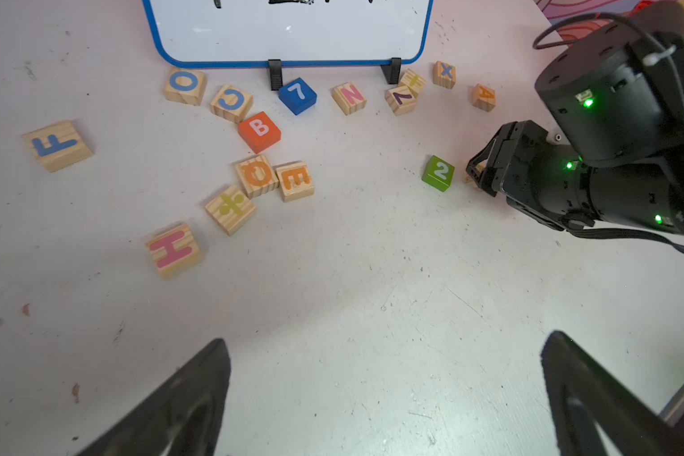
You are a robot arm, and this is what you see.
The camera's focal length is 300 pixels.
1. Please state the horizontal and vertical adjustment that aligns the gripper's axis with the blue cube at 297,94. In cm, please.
left: 8.3 centimetres, up: 2.5 centimetres
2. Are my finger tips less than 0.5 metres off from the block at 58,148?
yep
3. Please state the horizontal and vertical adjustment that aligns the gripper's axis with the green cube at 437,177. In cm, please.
right: 7.2 centimetres, down: 5.6 centimetres
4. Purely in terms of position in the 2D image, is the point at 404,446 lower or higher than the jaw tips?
lower
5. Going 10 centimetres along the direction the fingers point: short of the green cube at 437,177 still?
yep
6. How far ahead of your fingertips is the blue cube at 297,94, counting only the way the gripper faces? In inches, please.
10.7 inches
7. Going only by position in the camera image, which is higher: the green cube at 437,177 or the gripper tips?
the green cube at 437,177
